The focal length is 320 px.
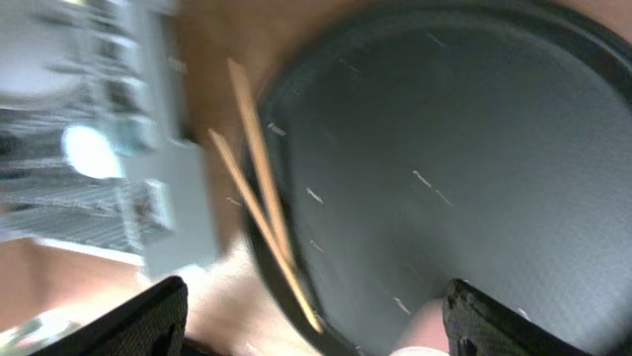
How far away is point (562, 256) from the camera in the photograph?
23.5 centimetres

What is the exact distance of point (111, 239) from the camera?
512mm

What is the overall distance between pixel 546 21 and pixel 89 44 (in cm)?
37.4

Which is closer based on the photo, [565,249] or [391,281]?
[565,249]

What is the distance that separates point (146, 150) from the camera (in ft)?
1.140

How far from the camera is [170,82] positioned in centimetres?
37.3

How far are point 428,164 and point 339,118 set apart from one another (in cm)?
9.0

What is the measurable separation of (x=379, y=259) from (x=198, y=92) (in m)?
0.281

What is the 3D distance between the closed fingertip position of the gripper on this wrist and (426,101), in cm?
21.1

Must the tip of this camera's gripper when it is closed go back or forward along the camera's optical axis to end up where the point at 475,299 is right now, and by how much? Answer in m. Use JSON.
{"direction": "back", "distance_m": 0.017}

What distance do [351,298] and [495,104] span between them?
0.226 metres

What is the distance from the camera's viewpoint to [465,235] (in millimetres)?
266

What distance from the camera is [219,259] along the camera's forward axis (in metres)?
0.427

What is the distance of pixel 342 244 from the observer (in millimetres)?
326

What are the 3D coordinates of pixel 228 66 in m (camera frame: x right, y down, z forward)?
(-0.094, -0.122, 0.355)

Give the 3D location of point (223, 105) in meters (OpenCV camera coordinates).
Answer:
(-0.103, -0.083, 0.370)

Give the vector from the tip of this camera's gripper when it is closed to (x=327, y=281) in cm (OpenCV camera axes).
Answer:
(1.5, 7.7, 25.0)

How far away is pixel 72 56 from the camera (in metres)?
0.411

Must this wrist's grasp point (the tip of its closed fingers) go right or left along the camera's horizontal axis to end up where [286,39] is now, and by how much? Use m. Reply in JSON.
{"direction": "left", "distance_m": 0.025}

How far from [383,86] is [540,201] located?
0.149m

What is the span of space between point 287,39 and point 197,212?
231 mm

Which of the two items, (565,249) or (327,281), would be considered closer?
(565,249)

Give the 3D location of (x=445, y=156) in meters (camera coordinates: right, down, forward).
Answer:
(0.108, -0.017, 0.261)

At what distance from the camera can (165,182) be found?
1.188 feet

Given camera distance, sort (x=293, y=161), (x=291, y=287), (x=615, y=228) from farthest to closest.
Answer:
(x=291, y=287) → (x=293, y=161) → (x=615, y=228)

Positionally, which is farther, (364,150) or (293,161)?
(293,161)

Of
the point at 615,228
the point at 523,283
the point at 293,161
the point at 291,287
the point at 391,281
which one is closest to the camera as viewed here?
the point at 615,228
